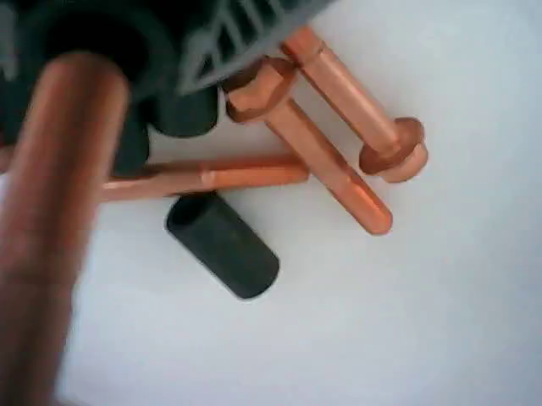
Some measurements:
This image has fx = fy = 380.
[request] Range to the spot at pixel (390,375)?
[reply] The camera is 171 mm from the spot at pixel (390,375).
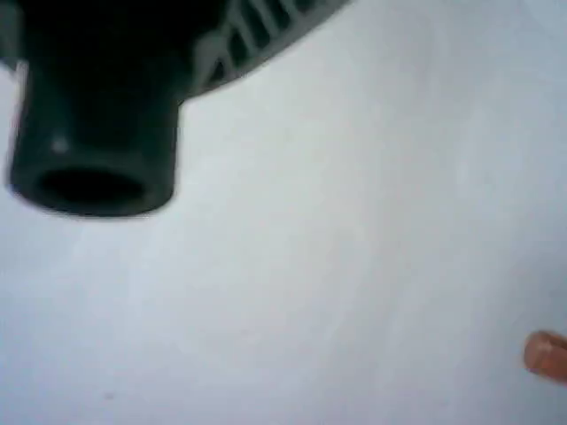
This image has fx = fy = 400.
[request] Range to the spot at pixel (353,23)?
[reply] The camera is 222 mm from the spot at pixel (353,23).
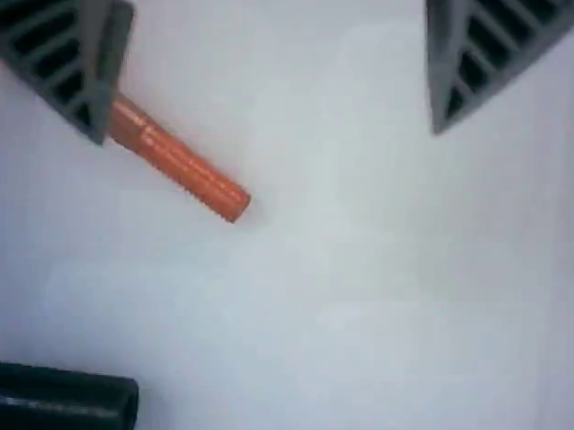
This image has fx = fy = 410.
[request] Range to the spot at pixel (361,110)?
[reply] The camera is 233 mm from the spot at pixel (361,110).
